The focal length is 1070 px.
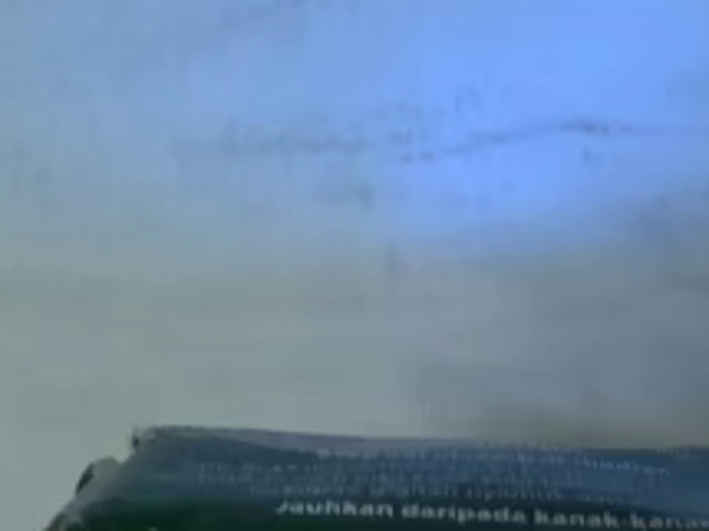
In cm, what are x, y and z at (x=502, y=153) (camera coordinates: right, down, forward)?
(2.7, -2.0, 19.2)

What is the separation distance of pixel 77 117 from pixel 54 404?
0.274ft

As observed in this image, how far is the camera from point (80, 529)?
0.233 ft

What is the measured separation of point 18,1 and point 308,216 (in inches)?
2.59

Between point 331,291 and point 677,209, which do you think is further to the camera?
point 331,291

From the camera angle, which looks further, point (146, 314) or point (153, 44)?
point (146, 314)

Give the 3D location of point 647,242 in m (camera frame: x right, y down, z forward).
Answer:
(0.055, -0.004, 0.196)

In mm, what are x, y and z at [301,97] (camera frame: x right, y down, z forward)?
(-9, -30, 200)

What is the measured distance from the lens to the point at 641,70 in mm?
180

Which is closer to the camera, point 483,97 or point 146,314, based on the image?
point 483,97

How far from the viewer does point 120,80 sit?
208mm

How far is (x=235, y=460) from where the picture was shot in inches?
3.21

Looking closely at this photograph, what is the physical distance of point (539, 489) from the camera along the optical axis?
0.076 meters

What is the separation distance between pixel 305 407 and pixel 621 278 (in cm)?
8.2

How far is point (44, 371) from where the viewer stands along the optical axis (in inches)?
10.20

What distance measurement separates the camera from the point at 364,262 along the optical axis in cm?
21.4

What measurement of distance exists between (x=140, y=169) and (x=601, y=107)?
9.0cm

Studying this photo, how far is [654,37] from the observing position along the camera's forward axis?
177 mm

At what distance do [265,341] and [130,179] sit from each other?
0.045 metres

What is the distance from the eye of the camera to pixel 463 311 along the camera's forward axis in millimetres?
216
